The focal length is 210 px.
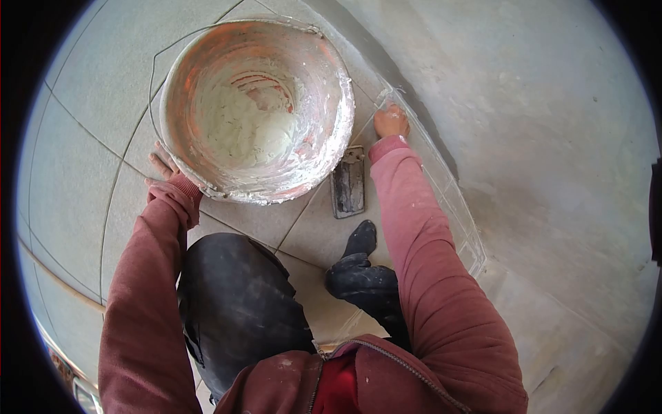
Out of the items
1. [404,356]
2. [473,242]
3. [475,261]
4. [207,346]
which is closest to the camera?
[404,356]

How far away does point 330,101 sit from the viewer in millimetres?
273

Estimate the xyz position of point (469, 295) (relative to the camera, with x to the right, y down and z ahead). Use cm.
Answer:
(13.4, 8.7, 17.9)

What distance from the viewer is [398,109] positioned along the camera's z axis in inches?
15.49

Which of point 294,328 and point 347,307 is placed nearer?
point 294,328

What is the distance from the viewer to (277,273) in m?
0.296

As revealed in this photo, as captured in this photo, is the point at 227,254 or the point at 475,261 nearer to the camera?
the point at 227,254

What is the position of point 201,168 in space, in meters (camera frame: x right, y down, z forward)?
(-0.170, -0.052, 0.212)

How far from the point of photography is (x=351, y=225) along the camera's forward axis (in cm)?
53.2

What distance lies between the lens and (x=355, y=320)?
716 millimetres

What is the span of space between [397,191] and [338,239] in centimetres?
24.5

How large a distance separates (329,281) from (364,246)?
12.8cm

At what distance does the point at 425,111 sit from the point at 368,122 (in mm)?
150

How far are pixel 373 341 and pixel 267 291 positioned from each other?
154 millimetres

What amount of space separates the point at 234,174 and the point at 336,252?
0.349m

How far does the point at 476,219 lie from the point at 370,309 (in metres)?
0.716

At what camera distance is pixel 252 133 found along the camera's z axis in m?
0.333

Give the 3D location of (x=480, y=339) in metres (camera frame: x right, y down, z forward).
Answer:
(0.120, 0.110, 0.128)

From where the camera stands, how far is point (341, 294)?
47.6 cm

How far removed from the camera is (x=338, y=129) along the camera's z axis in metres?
0.273

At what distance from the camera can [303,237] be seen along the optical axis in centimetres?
48.2

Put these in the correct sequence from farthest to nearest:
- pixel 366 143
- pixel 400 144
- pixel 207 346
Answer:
pixel 366 143 > pixel 400 144 > pixel 207 346

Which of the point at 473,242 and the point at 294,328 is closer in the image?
the point at 294,328
